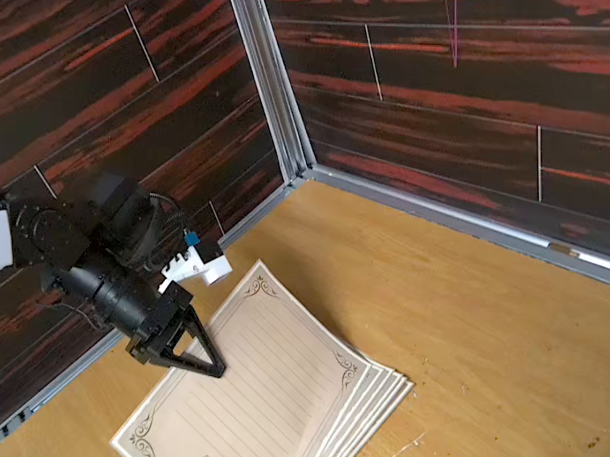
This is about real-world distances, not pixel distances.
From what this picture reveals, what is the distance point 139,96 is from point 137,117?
0.099 feet

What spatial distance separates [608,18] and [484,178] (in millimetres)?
236

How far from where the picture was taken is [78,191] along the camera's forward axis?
71.8cm

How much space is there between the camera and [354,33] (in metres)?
0.713

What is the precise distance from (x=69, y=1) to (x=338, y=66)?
0.391 m

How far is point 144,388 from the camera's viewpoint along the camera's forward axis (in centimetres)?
65.7

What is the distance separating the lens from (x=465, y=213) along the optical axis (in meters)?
0.756

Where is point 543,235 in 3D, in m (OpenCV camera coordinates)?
(0.300, 0.012, 0.685)

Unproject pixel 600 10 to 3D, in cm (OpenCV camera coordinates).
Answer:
(25.8, -17.9, 49.5)

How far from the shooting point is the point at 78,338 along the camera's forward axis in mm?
783

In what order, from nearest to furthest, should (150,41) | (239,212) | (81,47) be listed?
1. (81,47)
2. (150,41)
3. (239,212)

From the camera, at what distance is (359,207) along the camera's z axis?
0.833 m

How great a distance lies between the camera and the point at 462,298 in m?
0.645

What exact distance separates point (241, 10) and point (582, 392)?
2.237 feet

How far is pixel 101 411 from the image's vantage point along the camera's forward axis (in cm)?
64.4

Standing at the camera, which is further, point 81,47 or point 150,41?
point 150,41

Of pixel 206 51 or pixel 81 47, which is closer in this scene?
pixel 81 47

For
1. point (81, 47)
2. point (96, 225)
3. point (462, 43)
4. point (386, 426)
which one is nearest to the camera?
point (96, 225)

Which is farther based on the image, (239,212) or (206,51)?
(239,212)

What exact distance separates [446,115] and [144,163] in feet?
1.508

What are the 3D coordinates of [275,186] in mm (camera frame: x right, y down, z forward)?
(-66, -79, 1011)

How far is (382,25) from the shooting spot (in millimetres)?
670

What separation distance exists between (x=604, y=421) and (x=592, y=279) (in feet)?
0.573
